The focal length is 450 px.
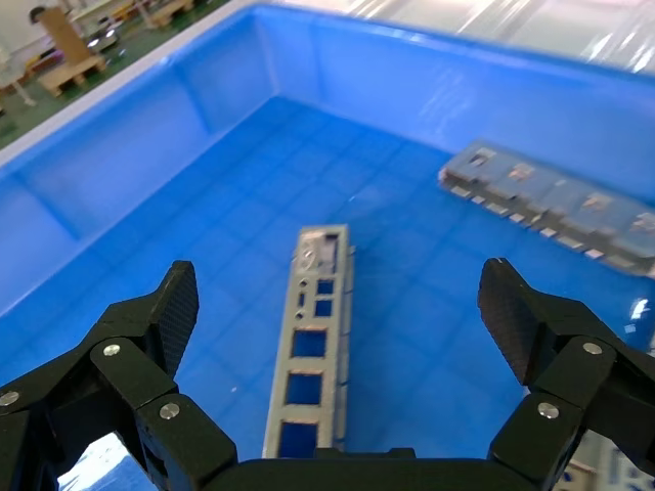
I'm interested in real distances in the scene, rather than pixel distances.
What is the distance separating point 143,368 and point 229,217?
0.787ft

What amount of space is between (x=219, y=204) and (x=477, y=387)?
223mm

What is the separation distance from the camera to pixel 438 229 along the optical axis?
0.288 m

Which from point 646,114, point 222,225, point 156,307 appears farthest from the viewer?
point 222,225

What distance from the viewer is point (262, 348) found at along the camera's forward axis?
0.255 m

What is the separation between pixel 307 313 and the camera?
233mm

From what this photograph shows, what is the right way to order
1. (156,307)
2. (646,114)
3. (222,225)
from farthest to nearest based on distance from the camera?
(222,225), (646,114), (156,307)

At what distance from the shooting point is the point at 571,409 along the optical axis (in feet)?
0.282

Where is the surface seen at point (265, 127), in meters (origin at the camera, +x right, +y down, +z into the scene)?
(-0.055, -0.105, 0.394)

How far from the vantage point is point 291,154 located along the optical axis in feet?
1.193

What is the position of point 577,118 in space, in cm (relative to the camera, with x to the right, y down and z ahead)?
(14.1, -7.2, 25.6)

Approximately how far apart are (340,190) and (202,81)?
149 millimetres

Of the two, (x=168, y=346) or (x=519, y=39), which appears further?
(x=519, y=39)

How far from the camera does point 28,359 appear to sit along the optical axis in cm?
27.8

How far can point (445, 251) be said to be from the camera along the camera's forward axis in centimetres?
27.6

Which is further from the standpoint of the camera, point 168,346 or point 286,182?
point 286,182

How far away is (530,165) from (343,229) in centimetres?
12.7

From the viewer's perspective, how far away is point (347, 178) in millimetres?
334

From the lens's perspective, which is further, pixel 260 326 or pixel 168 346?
pixel 260 326

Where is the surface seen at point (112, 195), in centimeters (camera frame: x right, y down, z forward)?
(-16.6, -3.8, 33.6)

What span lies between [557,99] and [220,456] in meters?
0.262

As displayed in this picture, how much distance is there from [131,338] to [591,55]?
442 mm

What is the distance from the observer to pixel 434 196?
0.307 metres
